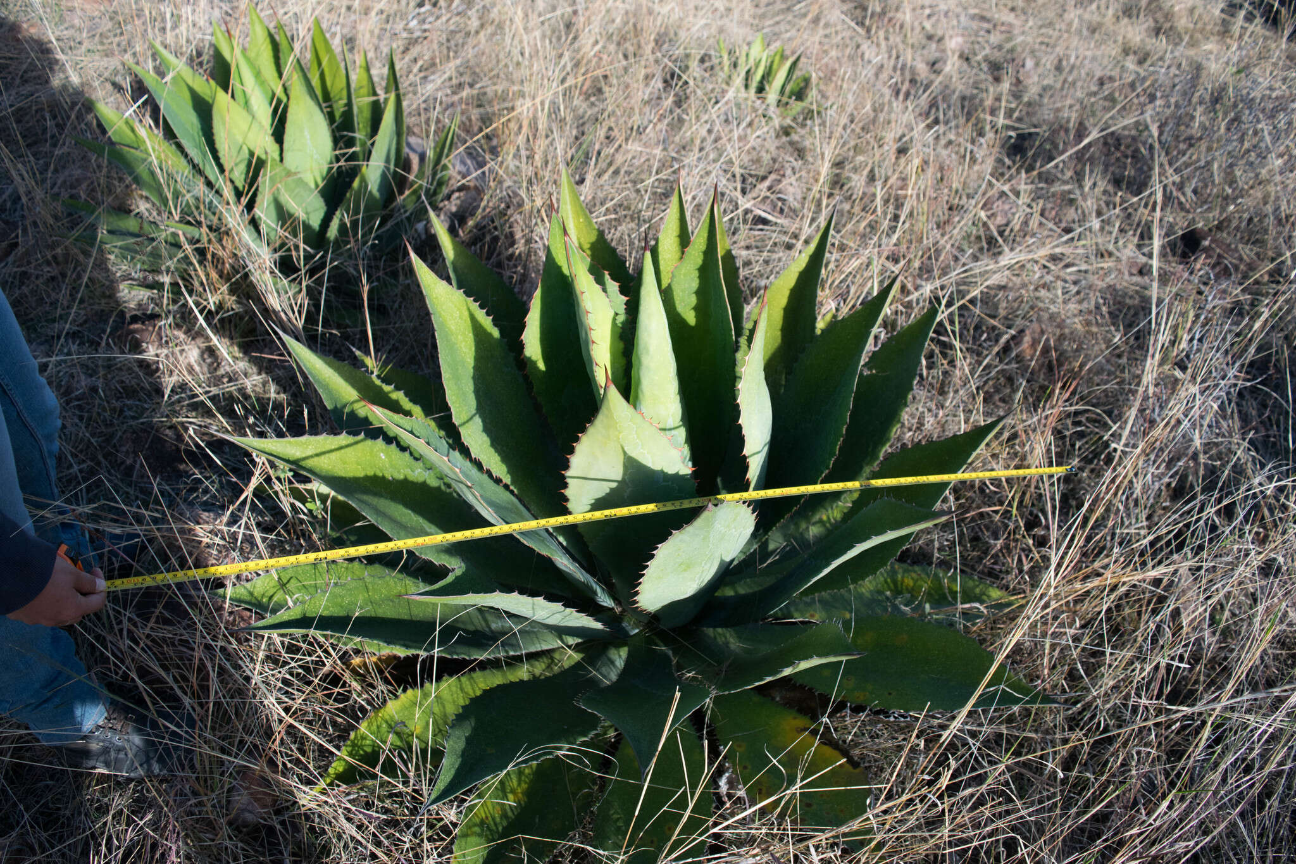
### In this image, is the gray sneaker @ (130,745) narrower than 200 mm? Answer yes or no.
Yes

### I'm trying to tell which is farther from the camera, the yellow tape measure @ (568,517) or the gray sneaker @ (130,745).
The gray sneaker

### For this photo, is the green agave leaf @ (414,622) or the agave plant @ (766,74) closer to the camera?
The green agave leaf

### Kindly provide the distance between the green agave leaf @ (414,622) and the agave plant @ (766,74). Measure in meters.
1.818 m

